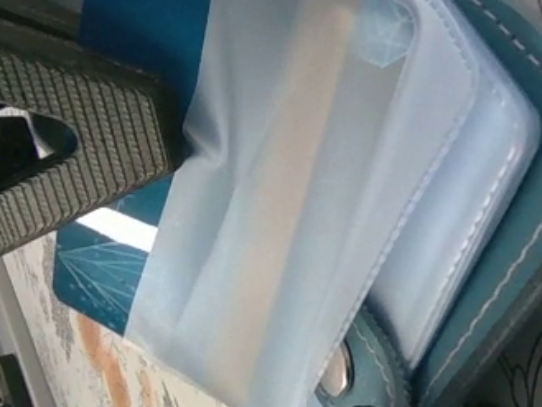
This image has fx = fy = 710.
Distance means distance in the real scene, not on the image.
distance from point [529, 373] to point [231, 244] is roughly 5.2 centimetres
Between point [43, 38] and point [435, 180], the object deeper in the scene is point [43, 38].
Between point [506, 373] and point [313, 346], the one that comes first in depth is point [506, 373].
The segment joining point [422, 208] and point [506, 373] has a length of 2.4 centimetres.
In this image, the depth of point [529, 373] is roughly 8.4 centimetres.
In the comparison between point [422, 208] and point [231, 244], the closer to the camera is point [422, 208].
